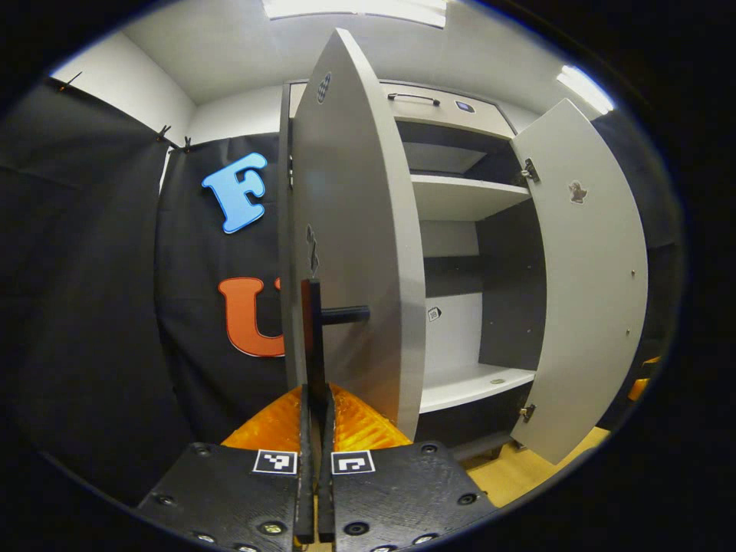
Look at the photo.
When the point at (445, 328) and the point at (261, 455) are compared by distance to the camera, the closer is the point at (261, 455).
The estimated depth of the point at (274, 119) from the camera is 1242 millimetres.
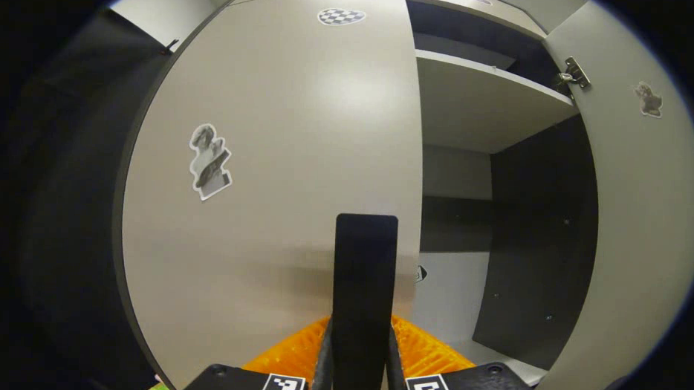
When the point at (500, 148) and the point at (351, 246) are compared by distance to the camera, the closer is the point at (351, 246).
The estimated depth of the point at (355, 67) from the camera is 151 millimetres.
